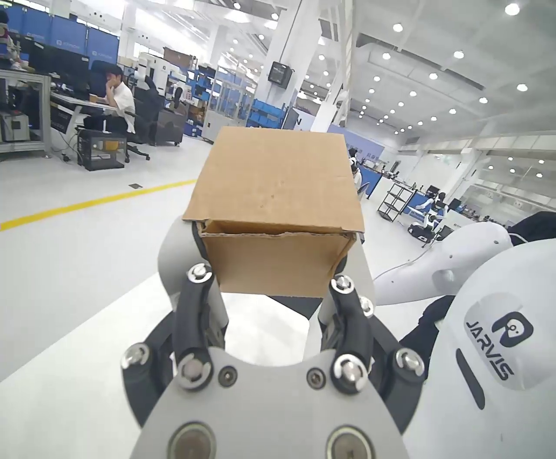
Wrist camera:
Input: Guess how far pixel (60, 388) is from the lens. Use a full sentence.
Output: The photo places pixel (60, 388) at a depth of 40 cm.
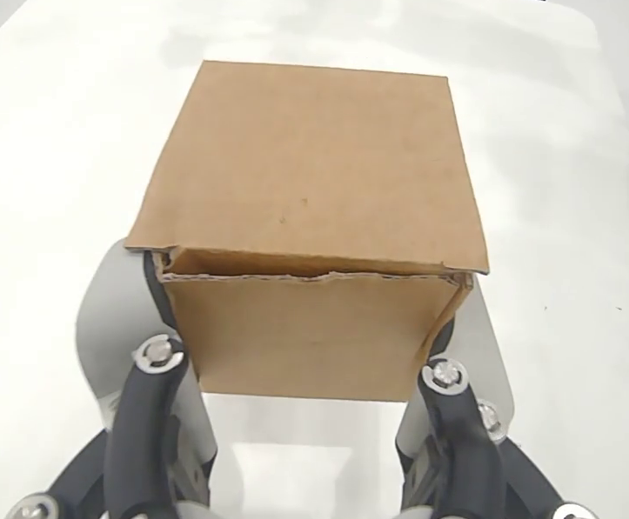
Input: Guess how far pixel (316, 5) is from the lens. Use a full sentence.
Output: The photo places pixel (316, 5) at a depth of 43 cm.
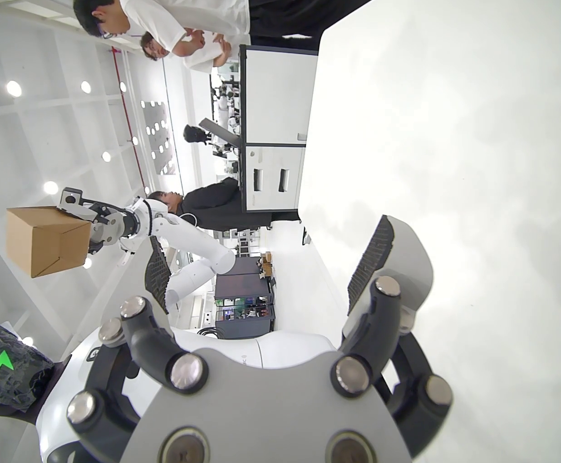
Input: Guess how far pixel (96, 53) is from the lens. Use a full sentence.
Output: The photo places pixel (96, 53) at a depth of 510 cm.
